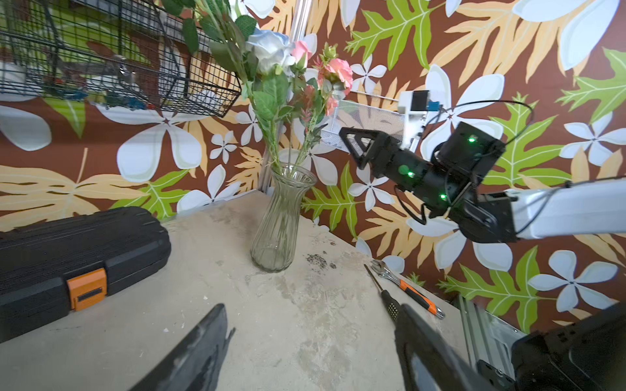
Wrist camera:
Q: in the photo, which way should the gripper shift sideways to get in line with the vase? Return JSON.
A: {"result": "left"}
Q: In the picture, would the black case at pixel (118, 240) be moved right or left to get to the vase? Return JSON.
A: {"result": "right"}
Q: Would advancing the gripper 17 cm along its pointing direction carry the fingertips beyond the point level with the black case at pixel (118, 240)? Return JSON.
A: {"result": false}
